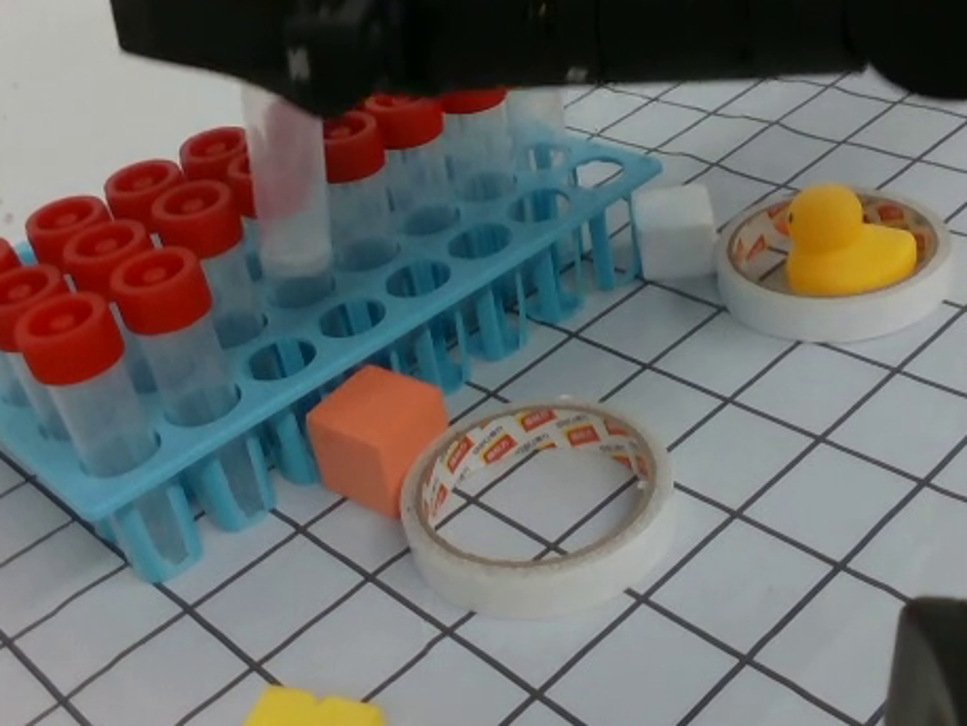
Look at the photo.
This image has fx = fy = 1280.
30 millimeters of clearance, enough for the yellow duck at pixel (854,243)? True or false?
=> False.
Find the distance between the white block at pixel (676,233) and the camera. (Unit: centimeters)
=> About 54.3 centimeters.
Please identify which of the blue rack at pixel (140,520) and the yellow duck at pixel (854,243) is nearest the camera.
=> The blue rack.
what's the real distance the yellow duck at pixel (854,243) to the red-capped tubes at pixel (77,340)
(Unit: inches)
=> About 11.6 inches.
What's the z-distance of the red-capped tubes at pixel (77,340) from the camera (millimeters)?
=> About 383 millimeters.
